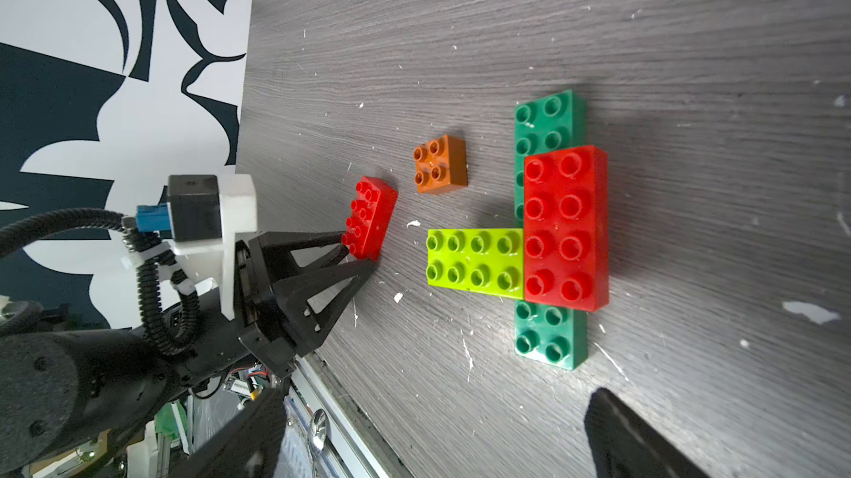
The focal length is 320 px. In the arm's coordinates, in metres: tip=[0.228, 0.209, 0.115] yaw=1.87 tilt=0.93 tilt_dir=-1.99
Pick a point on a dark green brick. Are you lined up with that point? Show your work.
Dark green brick: pixel (549, 333)
Going straight down, the gripper lands at: (567, 345)
Gap right in the image ≈ -0.009 m
Gap up in the image ≈ 0.004 m
Image right, in the arm's axes = (cos(yaw), sin(yaw)) = (cos(1.87), sin(1.87)) = (-0.295, 0.956)
Image up, in the arm's axes = (-sin(yaw), cos(yaw)) = (-0.956, -0.295)
Move = gap right × image right + gap up × image up = -0.009 × (-0.295, 0.956) + 0.004 × (-0.956, -0.295) = (-0.001, -0.010) m
Target = tip + move = (0.228, 0.209) + (-0.001, -0.010) = (0.227, 0.199) m
Distance to move = √((-0.001)² + (-0.010)²) = 0.010 m
Lined up (within 0.02 m)? 0.010 < 0.02, so yes
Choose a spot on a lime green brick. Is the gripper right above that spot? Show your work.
Lime green brick: pixel (473, 261)
Going straight down, the gripper lands at: (567, 345)
Gap right in the image ≈ -0.042 m
Gap up in the image ≈ 0.037 m
Image right, in the arm's axes = (cos(yaw), sin(yaw)) = (cos(1.87), sin(1.87)) = (-0.295, 0.956)
Image up, in the arm's axes = (-sin(yaw), cos(yaw)) = (-0.956, -0.295)
Move = gap right × image right + gap up × image up = -0.042 × (-0.295, 0.956) + 0.037 × (-0.956, -0.295) = (-0.023, -0.051) m
Target = tip + move = (0.228, 0.209) + (-0.023, -0.051) = (0.205, 0.158) m
Distance to move = √((-0.023)² + (-0.051)²) = 0.056 m
Lined up (within 0.02 m)? 0.056 ≥ 0.02, so no
